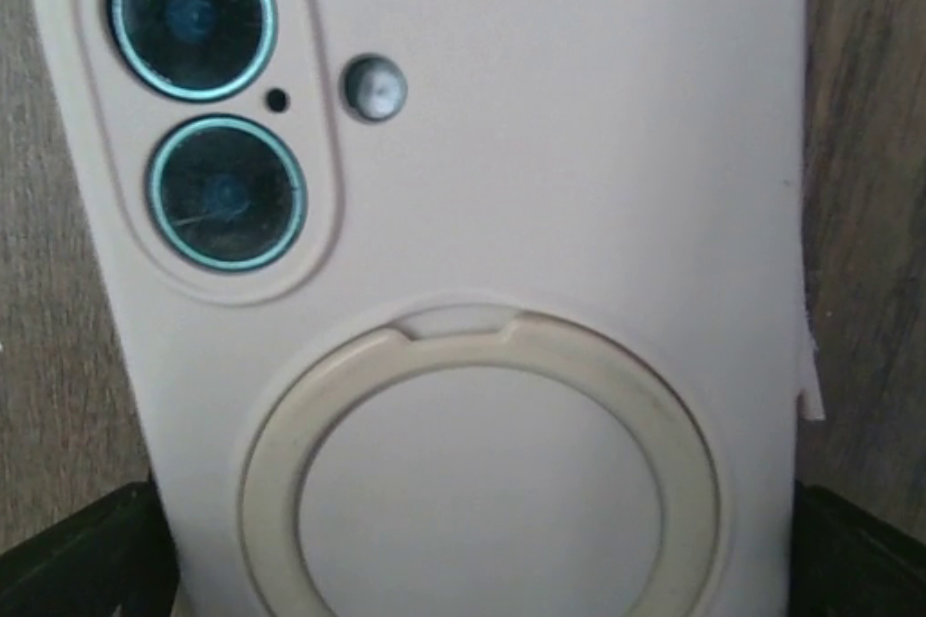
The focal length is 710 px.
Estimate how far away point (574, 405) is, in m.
0.08
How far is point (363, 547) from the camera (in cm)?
8.1
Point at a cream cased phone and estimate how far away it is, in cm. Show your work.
Pixel: (432, 118)
Edges: (103, 272), (802, 272)
Span in the image = 802 - 103 = 699 px
Physical span ≈ 7.5 cm
Distance = focal length × physical span / span in the image = 710 × 7.5 / 699 = 7.6 cm
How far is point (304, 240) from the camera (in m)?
0.07
